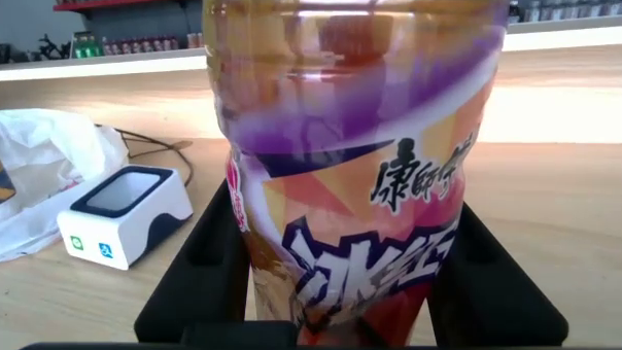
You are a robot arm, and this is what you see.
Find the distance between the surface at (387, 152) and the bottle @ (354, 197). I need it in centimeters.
1.1 cm.
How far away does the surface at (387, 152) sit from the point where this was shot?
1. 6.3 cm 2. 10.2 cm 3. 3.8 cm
1. 6.3 cm
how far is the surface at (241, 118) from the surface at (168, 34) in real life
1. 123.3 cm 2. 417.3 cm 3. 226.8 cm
3. 226.8 cm
